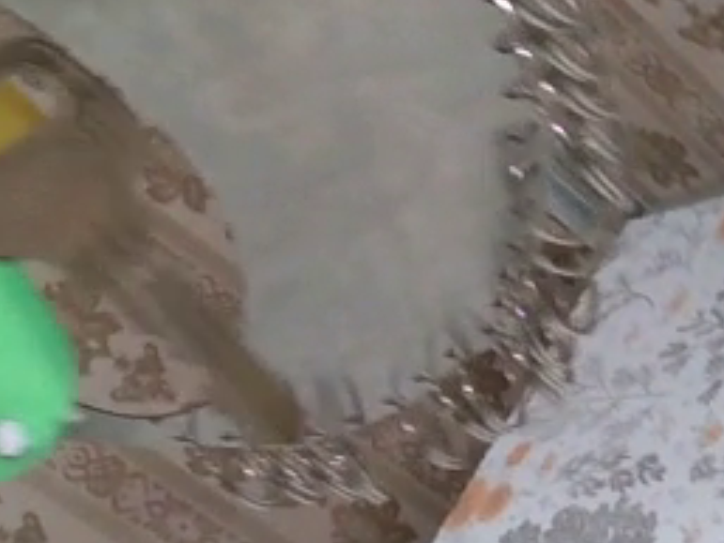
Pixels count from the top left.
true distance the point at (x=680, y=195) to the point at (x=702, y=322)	19 cm.
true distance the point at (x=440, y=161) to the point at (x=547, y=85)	2 cm.
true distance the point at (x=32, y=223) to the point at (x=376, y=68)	5 cm.
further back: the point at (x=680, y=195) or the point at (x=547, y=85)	The point at (x=680, y=195).
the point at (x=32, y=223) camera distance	13 cm.
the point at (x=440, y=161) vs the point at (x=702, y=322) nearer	The point at (x=440, y=161).
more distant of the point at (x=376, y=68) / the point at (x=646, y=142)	The point at (x=646, y=142).
